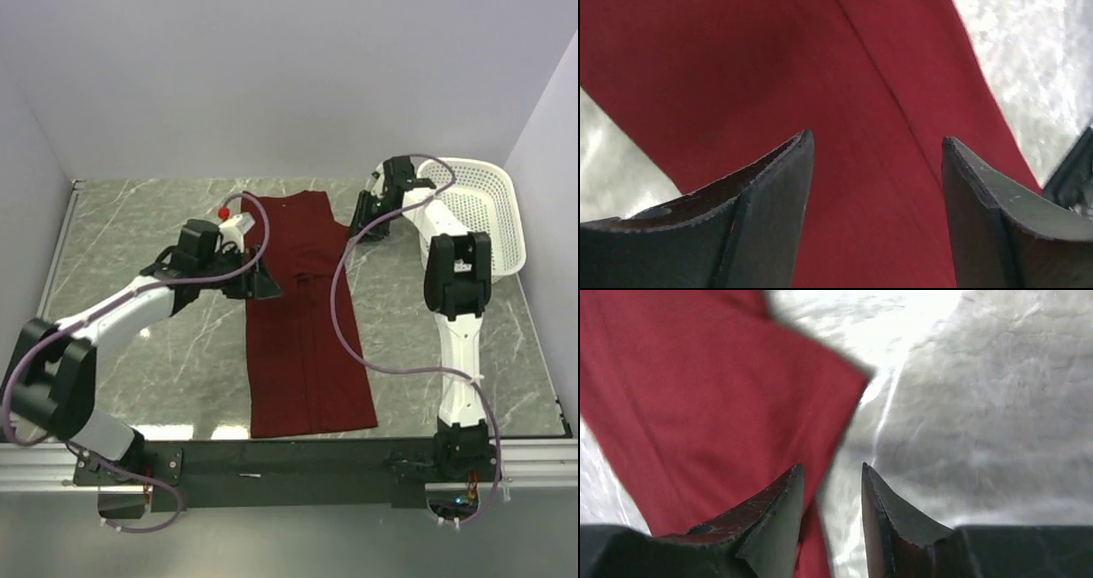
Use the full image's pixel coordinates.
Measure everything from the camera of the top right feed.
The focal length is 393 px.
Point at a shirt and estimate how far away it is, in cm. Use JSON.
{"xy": [723, 5], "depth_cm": 22.3}
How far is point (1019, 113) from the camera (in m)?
0.419
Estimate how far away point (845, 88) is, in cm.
28.0
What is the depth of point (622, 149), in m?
0.204
